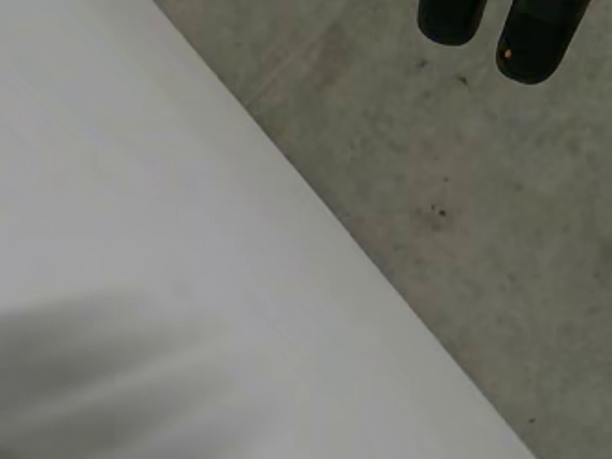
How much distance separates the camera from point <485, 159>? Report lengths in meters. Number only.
0.652

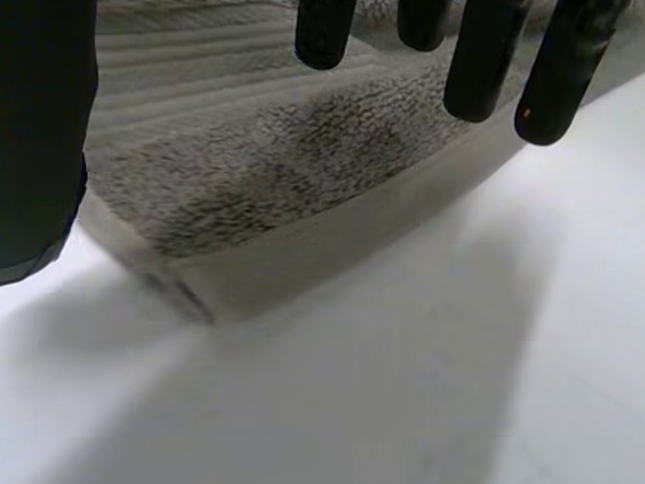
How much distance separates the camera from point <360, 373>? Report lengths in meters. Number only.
0.138

